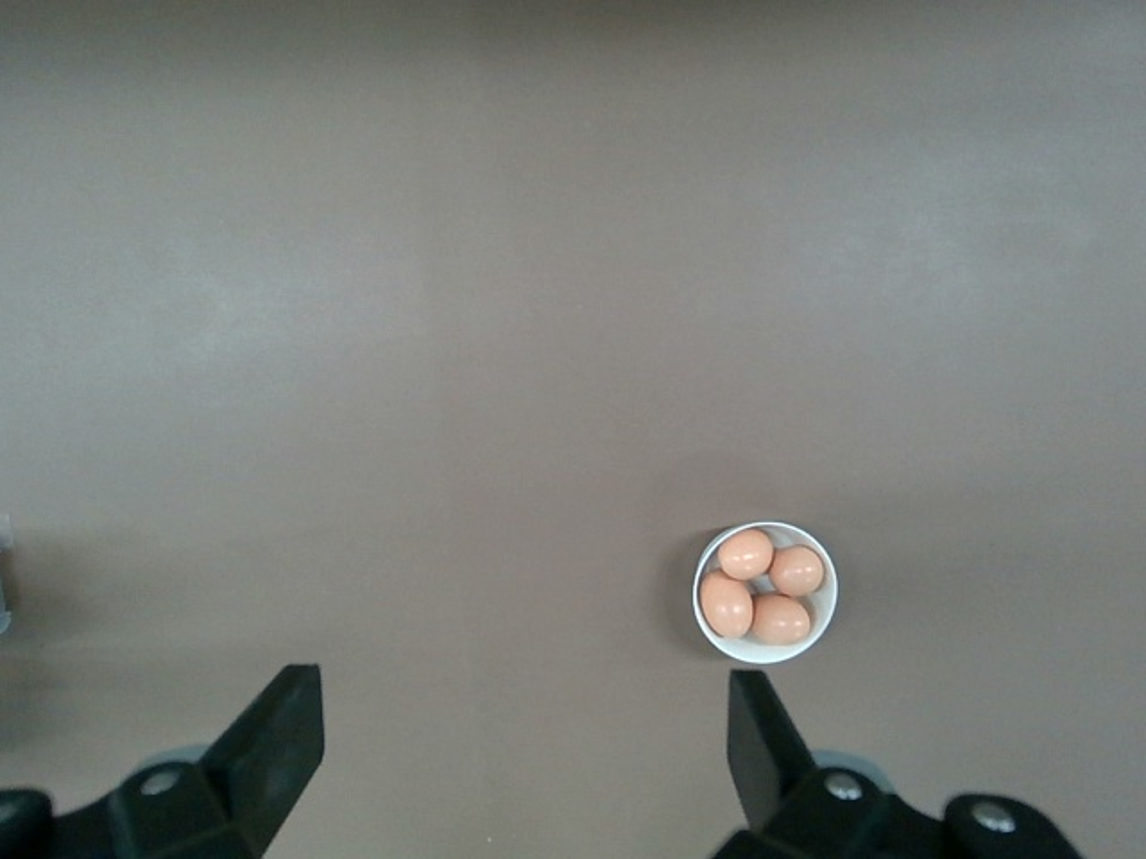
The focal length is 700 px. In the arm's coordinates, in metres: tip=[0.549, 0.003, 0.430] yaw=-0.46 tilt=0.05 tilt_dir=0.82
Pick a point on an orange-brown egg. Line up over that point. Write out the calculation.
Orange-brown egg: at (726, 600)
Going straight down, the gripper lands at: (552, 470)
Offset right in the picture ~ 0.139 m
Offset up in the picture ~ -0.103 m
Picture right, in the arm's axes = (cos(yaw), sin(yaw)) = (cos(-0.46), sin(-0.46)) = (0.896, -0.444)
Picture up, in the arm's axes = (-sin(yaw), cos(yaw)) = (0.444, 0.896)
Move = offset right * picture right + offset up * picture up = 0.139 * (0.896, -0.444) + (-0.103) * (0.444, 0.896) = (0.079, -0.154) m
New position = tip + move = (0.549, 0.003) + (0.079, -0.154) = (0.628, -0.151) m
Distance to move = sqrt(0.079**2 + (-0.154)**2) = 0.173 m
Lined up already (within 0.02 m)? 0.173 >= 0.02, so no
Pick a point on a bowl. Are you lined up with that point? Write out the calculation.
Bowl: at (745, 648)
Going straight down, the gripper lands at: (552, 470)
Offset right in the picture ~ 0.156 m
Offset up in the picture ~ -0.145 m
Picture right, in the arm's axes = (cos(yaw), sin(yaw)) = (cos(-0.46), sin(-0.46)) = (0.896, -0.444)
Picture up, in the arm's axes = (-sin(yaw), cos(yaw)) = (0.444, 0.896)
Move = offset right * picture right + offset up * picture up = 0.156 * (0.896, -0.444) + (-0.145) * (0.444, 0.896) = (0.075, -0.199) m
New position = tip + move = (0.549, 0.003) + (0.075, -0.199) = (0.624, -0.196) m
Distance to move = sqrt(0.075**2 + (-0.199)**2) = 0.213 m
Lined up (within 0.02 m)? 0.213 >= 0.02, so no
